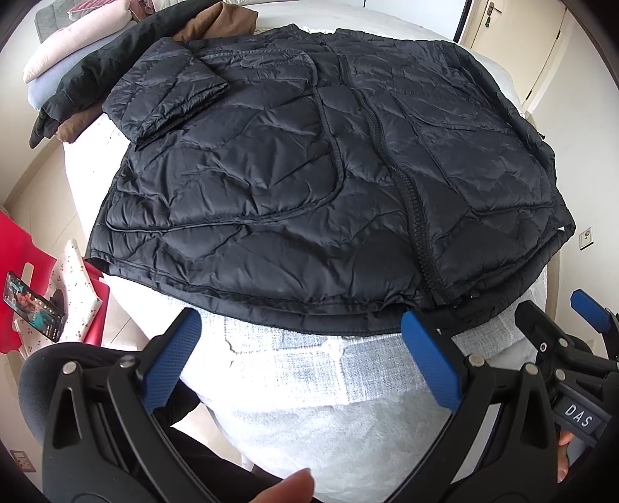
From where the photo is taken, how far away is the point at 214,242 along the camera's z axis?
14.5cm

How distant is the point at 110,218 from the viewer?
153mm

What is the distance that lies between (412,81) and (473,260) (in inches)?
10.91

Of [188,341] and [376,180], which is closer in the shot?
[188,341]

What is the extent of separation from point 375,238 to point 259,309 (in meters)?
0.081

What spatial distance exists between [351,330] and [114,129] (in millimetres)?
399

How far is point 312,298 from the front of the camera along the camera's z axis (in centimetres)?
12.7

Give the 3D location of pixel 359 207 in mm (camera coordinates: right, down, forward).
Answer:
(37, -29, 152)

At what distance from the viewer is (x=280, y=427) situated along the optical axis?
119 millimetres

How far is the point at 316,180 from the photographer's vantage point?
161 mm

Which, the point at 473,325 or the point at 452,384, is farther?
the point at 473,325

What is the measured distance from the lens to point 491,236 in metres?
0.147

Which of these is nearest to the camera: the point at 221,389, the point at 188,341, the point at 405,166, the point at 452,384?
the point at 452,384

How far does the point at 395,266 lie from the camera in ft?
0.433

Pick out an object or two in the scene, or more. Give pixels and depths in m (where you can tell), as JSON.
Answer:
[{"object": "phone", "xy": [31, 306]}, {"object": "black quilted puffer jacket", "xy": [310, 186], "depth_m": 0.158}]

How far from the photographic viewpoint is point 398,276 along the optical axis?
0.423 feet

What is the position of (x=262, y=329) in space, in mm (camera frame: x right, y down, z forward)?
(-24, 48, 140)

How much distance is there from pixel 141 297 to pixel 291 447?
157 mm
